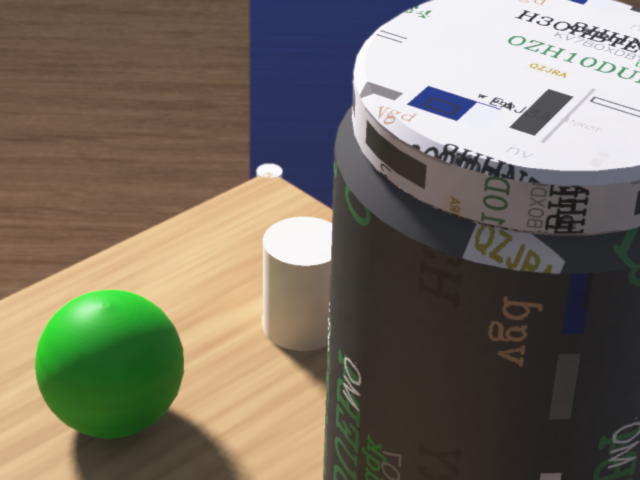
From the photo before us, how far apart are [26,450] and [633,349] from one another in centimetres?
18.0

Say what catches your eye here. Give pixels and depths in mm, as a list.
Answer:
- cap (297, 283): 441 mm

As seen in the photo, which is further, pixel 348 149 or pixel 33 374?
pixel 33 374

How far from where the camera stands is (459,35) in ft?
1.092

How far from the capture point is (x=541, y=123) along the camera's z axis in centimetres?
30.4

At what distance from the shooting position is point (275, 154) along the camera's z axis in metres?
2.440

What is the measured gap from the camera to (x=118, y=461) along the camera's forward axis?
416 mm

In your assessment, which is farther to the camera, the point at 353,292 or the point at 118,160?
the point at 118,160

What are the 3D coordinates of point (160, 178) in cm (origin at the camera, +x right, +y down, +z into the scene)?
(-32.4, -12.5, 315.6)

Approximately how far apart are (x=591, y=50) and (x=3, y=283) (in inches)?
102.84

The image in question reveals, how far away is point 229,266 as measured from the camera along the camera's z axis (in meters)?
0.488

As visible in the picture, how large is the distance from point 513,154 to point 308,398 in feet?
0.529

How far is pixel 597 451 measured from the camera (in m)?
0.328

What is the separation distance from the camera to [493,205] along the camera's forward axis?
29.6cm

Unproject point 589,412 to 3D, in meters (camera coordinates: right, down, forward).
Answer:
(0.056, 0.036, 0.320)

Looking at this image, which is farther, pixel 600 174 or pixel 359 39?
pixel 359 39

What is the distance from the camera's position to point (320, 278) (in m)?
0.441

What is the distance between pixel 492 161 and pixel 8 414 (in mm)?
192
